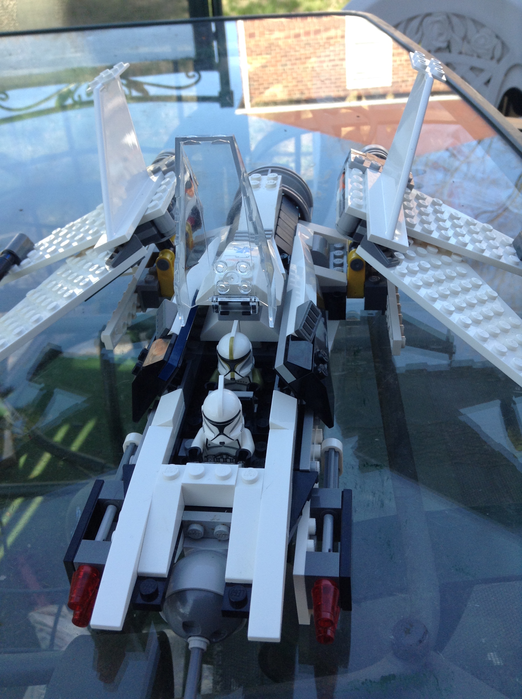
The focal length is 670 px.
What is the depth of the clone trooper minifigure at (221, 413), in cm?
21.4
